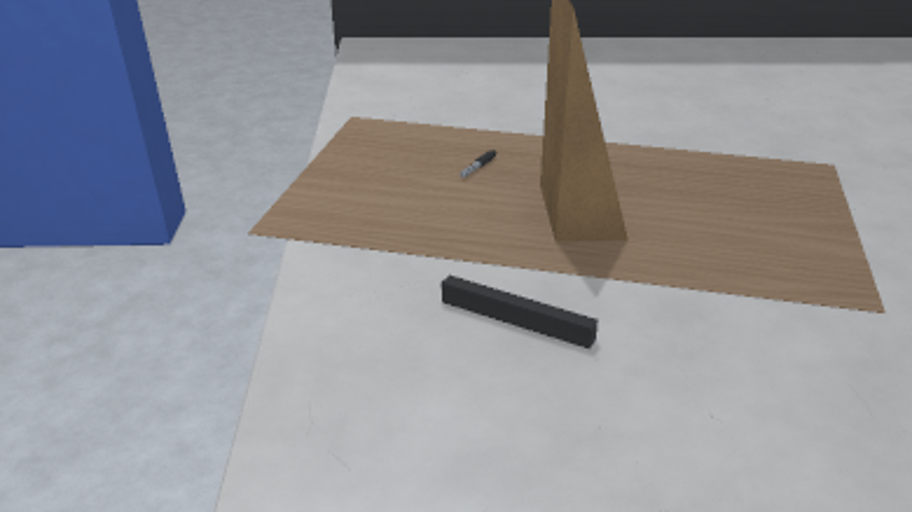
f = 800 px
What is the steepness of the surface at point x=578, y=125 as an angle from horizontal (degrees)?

About 90°

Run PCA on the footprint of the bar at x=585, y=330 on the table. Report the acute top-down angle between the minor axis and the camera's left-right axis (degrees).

About 61°

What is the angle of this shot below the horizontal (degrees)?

About 32°

